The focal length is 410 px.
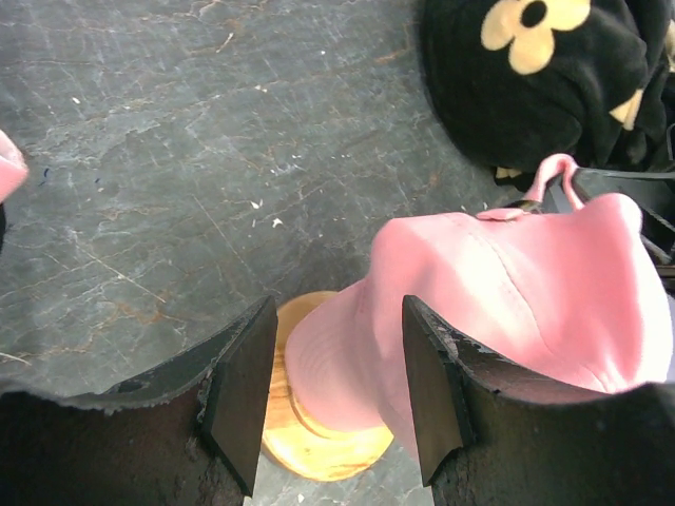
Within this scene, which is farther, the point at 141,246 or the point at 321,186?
the point at 321,186

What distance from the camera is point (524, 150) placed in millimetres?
500

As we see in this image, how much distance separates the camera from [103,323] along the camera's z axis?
28.6 cm

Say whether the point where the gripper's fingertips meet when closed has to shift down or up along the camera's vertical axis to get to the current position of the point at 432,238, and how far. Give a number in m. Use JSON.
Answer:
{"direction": "up", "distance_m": 0.026}

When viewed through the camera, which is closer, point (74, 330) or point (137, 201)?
point (74, 330)

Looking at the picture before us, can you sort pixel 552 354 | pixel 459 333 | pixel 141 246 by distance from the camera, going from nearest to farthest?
pixel 459 333 < pixel 552 354 < pixel 141 246

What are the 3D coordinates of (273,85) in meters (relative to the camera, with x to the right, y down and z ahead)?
(-0.073, -0.172, 0.424)

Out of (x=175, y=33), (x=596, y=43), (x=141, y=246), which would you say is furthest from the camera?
(x=596, y=43)

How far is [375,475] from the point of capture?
1.200 ft

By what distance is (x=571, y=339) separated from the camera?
0.575ft

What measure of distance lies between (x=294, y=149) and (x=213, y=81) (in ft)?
0.321

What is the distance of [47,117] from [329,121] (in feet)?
0.843

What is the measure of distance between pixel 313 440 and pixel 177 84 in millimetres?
326

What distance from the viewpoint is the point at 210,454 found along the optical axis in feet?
0.243

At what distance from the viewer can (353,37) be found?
512 millimetres

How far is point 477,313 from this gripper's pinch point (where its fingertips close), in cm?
7.1

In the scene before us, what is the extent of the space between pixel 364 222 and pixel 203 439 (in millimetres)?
377

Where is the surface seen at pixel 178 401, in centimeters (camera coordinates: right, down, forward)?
(-2.5, 2.3, 6.2)

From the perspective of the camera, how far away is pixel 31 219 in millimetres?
279

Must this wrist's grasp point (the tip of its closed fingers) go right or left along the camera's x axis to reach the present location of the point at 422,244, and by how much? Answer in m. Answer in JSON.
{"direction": "right", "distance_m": 0.042}

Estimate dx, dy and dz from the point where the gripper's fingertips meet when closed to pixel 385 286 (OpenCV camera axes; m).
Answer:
(0.023, -0.002, 0.057)

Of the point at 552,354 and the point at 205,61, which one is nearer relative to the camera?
the point at 552,354

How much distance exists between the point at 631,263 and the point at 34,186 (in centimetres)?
36.0

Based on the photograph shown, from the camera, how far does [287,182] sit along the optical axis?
0.401 meters

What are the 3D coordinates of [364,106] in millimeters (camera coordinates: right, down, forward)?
(24, -173, 488)

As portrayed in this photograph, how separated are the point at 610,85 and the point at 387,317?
16.24 inches

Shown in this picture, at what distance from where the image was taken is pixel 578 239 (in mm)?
186
